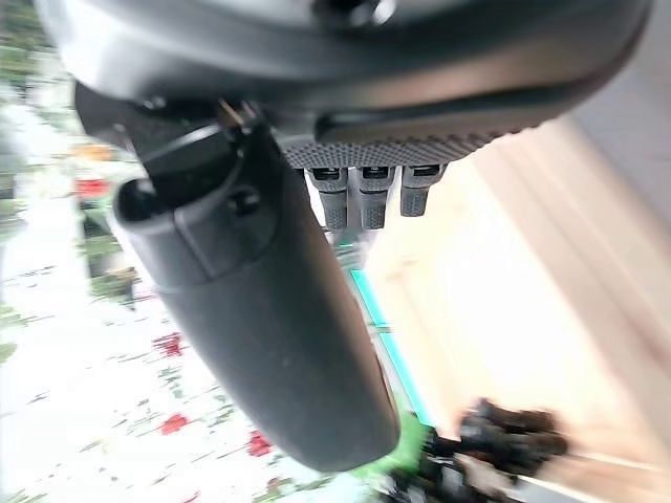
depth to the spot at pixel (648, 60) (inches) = 12
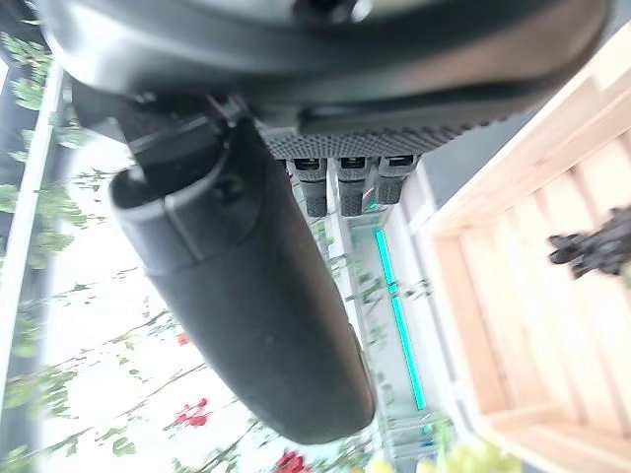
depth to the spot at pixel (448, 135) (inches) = 3
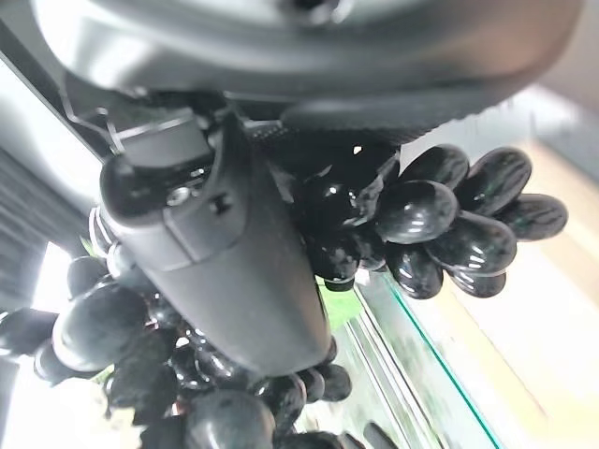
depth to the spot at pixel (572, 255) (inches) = 12
